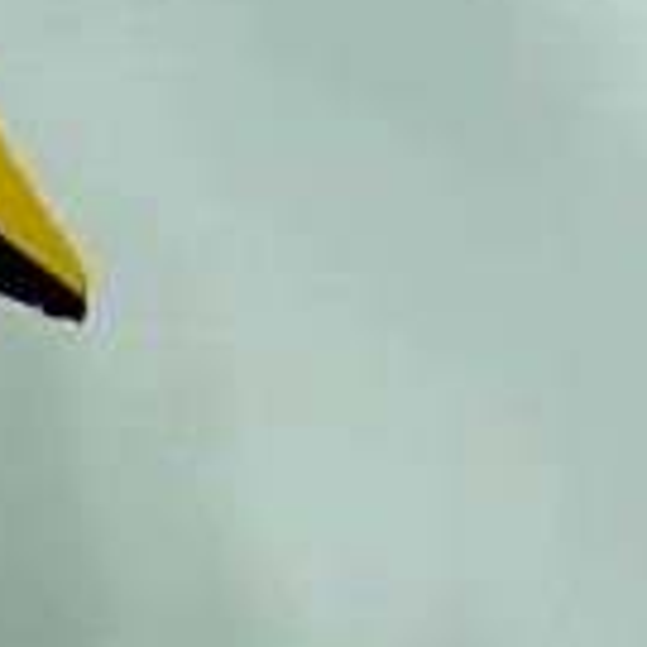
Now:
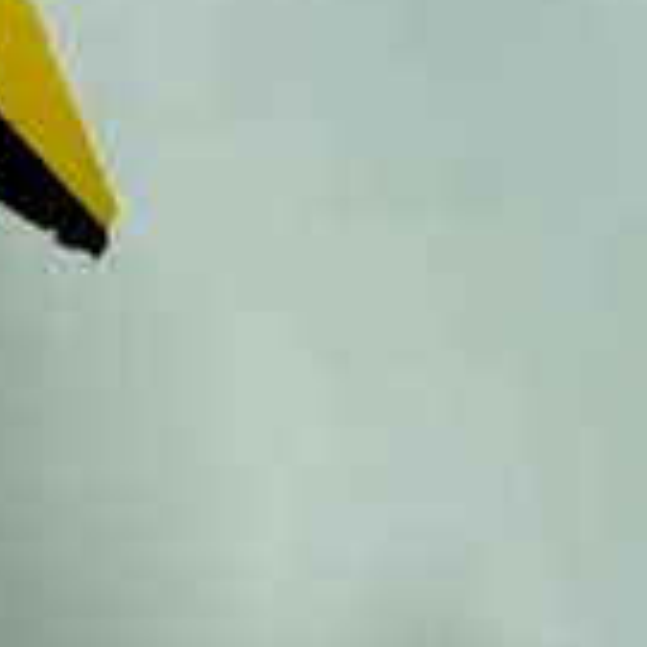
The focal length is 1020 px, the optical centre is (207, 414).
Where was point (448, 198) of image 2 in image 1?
[423, 267]
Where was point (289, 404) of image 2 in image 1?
[294, 474]
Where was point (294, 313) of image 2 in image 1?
[290, 392]
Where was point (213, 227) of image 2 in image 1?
[208, 325]
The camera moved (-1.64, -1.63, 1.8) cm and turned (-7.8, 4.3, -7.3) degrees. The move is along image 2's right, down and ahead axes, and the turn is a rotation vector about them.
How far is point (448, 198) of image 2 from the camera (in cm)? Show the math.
In image 1: (423, 267)
Lens distortion: too large to triangulate
Depth by eye ≈ 26.5 cm
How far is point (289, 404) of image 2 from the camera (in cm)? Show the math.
In image 1: (294, 474)
Lens distortion: small
Without the rotation = (294, 474) rotated by (7.8, -4.3, 7.3) degrees = (218, 341)
Parallax in x = 218 − 289 = -71 px
Pixels from centre = 218 − 207 = 11 px
Depth = (focal length × move right − pixels from centre × move ahead) / parallax = (1020 × (-1.64) − 11 × 1.8) / (-71) = (-1672.8 − 19.8) / (-71) = -1692.6 / (-71) = 23.8 cm
